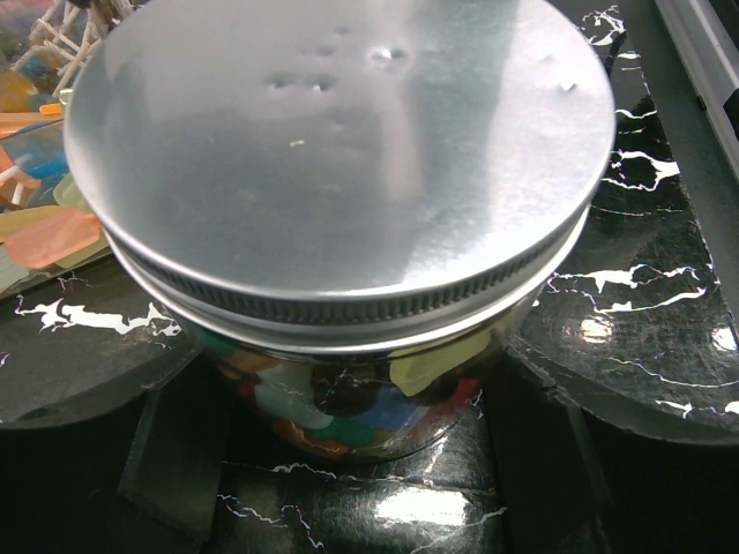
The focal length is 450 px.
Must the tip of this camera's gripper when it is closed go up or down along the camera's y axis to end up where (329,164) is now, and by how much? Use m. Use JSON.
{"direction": "up", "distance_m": 0.035}

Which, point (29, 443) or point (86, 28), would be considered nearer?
point (29, 443)

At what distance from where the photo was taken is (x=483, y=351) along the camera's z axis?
7.9cm

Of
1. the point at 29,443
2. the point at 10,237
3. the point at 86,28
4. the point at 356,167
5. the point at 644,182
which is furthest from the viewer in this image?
the point at 86,28

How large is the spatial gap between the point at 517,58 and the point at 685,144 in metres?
0.211

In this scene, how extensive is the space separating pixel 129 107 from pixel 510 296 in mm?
61

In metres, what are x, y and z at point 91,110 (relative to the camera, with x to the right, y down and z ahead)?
(-0.041, -0.025, 0.065)

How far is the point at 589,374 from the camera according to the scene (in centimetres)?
14.8

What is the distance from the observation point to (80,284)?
0.169 m

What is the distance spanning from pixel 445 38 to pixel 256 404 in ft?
0.232

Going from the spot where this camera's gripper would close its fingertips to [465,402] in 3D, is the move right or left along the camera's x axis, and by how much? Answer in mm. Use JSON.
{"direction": "right", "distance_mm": 20}

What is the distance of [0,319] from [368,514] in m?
0.148

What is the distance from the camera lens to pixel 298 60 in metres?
0.071

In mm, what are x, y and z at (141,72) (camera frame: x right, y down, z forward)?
(-36, -33, 70)

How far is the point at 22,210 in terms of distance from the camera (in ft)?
0.515

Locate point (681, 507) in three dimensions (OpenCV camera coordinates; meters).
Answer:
(0.022, 0.016, 0.031)

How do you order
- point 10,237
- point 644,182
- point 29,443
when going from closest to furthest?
1. point 29,443
2. point 10,237
3. point 644,182

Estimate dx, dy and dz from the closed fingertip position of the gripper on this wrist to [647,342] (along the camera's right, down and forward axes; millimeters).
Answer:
(97, 2, 5)

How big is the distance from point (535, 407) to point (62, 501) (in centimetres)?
7.5

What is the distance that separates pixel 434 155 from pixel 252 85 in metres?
0.030

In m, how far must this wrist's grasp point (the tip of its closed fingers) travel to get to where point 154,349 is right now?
0.074

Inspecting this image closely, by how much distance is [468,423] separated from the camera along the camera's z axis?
0.079m

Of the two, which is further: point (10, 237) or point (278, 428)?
point (10, 237)

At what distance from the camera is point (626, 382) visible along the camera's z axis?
147 mm

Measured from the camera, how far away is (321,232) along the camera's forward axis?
54 millimetres

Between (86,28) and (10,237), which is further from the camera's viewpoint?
(86,28)

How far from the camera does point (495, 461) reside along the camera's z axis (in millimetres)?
62
